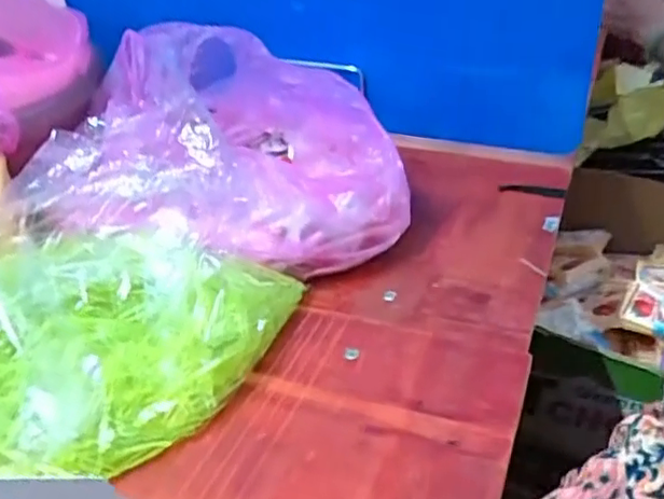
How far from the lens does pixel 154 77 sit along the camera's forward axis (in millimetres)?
605

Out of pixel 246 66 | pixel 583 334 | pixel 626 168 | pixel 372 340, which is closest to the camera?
pixel 372 340

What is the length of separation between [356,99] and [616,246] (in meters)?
0.524

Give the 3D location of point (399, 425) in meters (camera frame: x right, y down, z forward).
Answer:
(0.042, 0.109, 0.400)

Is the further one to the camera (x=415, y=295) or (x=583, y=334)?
(x=583, y=334)

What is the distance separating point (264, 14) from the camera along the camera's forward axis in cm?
68.7

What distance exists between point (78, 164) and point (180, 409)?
0.631 ft

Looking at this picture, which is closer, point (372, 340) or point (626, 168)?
point (372, 340)

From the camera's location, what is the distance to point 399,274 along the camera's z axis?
52.5 cm

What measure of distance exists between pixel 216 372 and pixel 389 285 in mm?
164

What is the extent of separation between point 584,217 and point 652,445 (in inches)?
28.93

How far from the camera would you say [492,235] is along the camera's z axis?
0.561 meters

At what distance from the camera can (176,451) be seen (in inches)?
15.78

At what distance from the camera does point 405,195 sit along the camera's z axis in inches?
21.67

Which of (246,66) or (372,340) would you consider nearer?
(372,340)

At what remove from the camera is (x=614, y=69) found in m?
1.672

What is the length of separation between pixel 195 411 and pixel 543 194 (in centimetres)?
37.8

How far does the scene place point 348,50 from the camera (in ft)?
2.192

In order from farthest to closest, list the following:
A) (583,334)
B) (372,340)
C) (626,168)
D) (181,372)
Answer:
(626,168) > (583,334) > (372,340) > (181,372)

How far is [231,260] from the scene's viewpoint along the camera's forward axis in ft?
1.587

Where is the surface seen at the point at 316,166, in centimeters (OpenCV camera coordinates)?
(-1.4, -7.7, 60.6)

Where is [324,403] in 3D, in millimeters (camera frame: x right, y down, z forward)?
(-4, 99, 419)

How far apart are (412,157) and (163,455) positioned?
1.335ft
